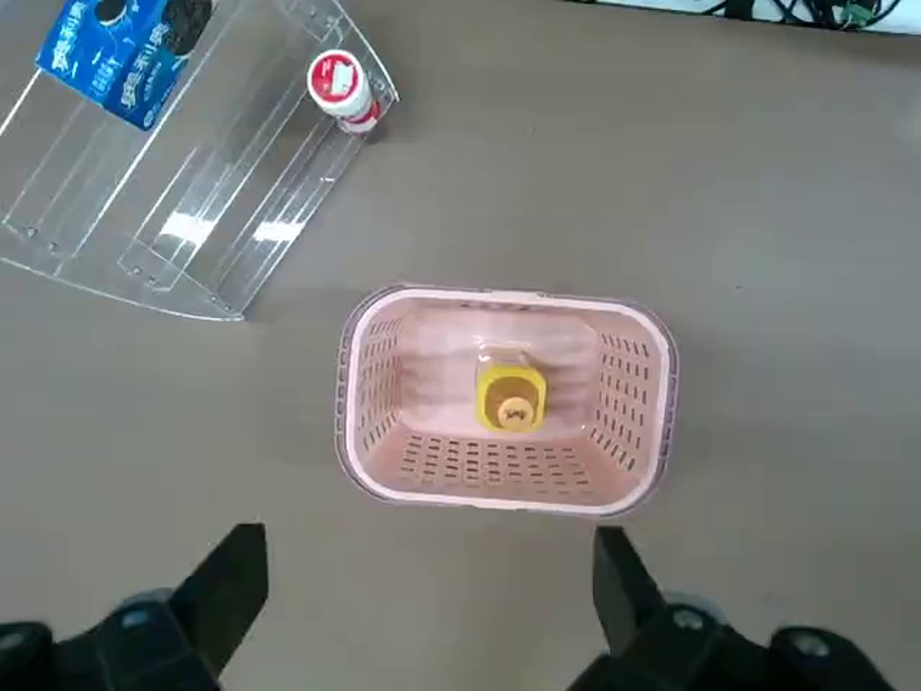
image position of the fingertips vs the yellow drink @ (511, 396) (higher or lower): lower
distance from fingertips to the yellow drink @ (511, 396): 0.32 m
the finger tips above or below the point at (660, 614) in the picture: above
